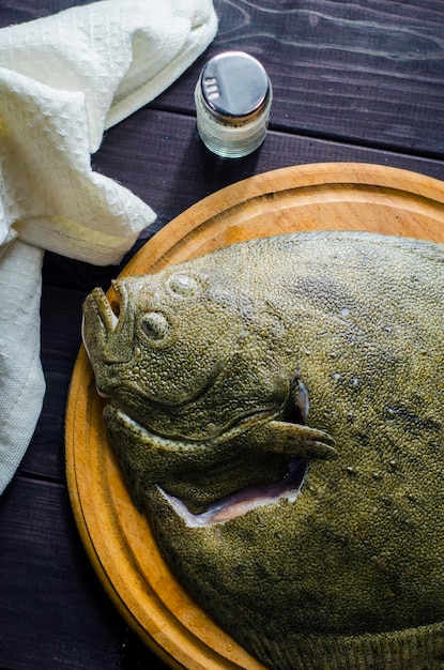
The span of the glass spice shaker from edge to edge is 0.044 m.
